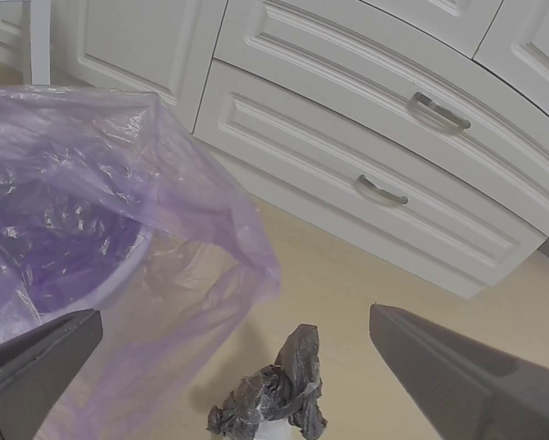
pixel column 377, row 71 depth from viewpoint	41.2 cm
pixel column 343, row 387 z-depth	44.3 cm
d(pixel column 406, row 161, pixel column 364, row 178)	8.4 cm
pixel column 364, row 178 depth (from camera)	54.4 cm
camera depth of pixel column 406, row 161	50.2 cm
